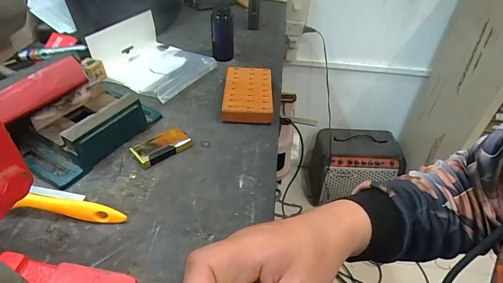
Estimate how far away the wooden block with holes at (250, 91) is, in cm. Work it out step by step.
Endpoints: (247, 67), (247, 123)
True size ≈ 8.7 cm
Size in pixels = 123 - 67 = 56 px
Focal length ≈ 310 px
Depth = focal length × true size / size in pixels = 310 × 8.7 / 56 = 48.2 cm
